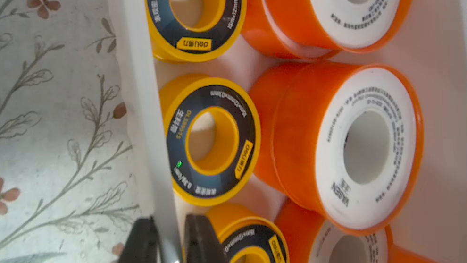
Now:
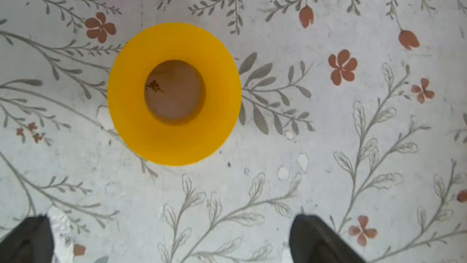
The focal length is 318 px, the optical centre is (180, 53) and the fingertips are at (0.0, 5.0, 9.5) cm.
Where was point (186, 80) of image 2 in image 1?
out of view
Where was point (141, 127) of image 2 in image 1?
out of view
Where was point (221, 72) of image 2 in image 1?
out of view
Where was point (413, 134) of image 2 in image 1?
[43, 59]
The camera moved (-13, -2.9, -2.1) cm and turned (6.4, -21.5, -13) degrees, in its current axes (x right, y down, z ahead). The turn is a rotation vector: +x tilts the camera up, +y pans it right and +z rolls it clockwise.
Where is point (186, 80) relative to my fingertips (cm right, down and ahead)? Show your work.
Match in image 1: out of view, so can't triangulate
Estimated depth ≈ 16.2 cm
Right of the camera = (x - centre x) * depth / focal length = (186 - 180) * 16.2 / 318 = 0.3 cm
Down from the camera = (y - centre y) * depth / focal length = (80 - 53) * 16.2 / 318 = 1.4 cm
Offset = (right, down, depth) - fingertips = (0.3, 1.4, 16.2) - (0.0, 5.0, 9.5) = (0.3, -3.6, 6.7) cm
If I closed now, would that point be between the fingertips? no
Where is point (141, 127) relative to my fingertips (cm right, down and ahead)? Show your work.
Match in image 1: out of view, so can't triangulate
Estimated depth ≈ 13.6 cm
Right of the camera ≈ -1.7 cm
Down from the camera ≈ 3.0 cm
Offset = (right, down, depth) - fingertips = (-1.7, 3.0, 13.6) - (0.0, 5.0, 9.5) = (-1.7, -2.0, 4.1) cm
If I closed now, would that point be between the fingertips? no
